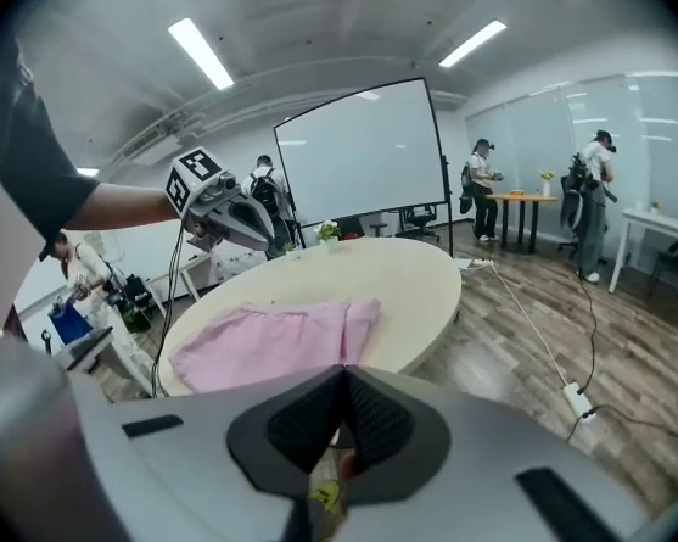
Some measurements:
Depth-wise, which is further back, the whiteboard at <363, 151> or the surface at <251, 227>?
the whiteboard at <363, 151>
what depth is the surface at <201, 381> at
23.1 centimetres
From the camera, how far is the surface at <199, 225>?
23.4 centimetres
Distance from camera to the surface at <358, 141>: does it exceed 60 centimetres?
yes
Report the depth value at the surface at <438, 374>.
86.2 centimetres
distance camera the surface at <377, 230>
186.6 centimetres
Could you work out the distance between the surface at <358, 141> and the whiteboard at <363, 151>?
7.9 centimetres
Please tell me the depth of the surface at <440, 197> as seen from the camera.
112.7 centimetres
